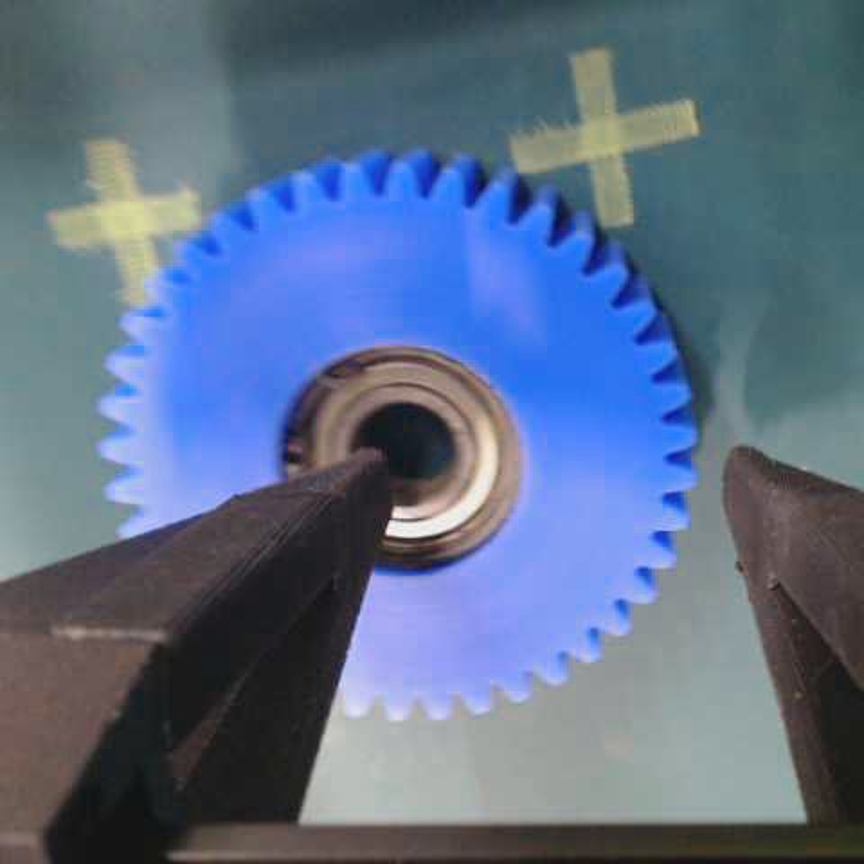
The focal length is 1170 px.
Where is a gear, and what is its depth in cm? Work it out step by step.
Location: (350, 270)
Endpoints: (187, 243), (642, 602)
Size in the image = √((642 - 187)² + (602 - 243)²) = 580 px
Physical size ≈ 8.2 cm
Distance from the camera = focal length · physical size / size in the image = 1170 · 8.2 / 580 = 16.5 cm
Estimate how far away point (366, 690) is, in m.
0.178
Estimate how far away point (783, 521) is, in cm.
12.7
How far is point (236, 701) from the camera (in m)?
0.120
